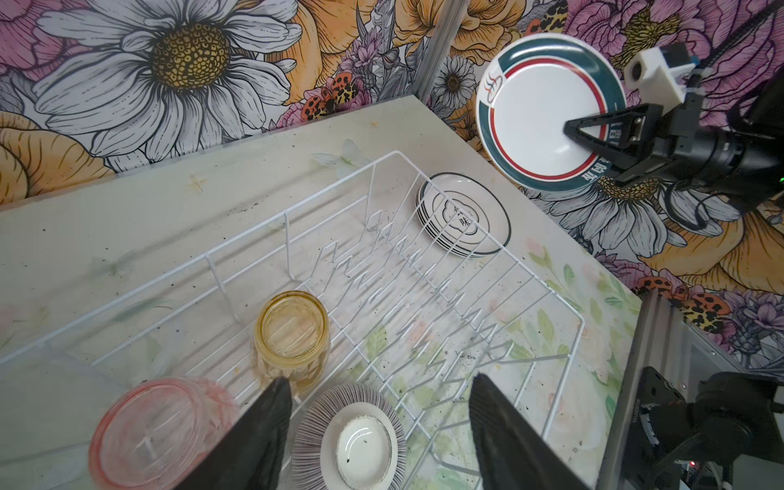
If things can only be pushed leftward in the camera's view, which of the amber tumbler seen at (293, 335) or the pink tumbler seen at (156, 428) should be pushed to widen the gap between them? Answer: The pink tumbler
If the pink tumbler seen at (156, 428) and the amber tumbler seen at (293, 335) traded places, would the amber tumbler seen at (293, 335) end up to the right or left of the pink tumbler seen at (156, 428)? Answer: Left
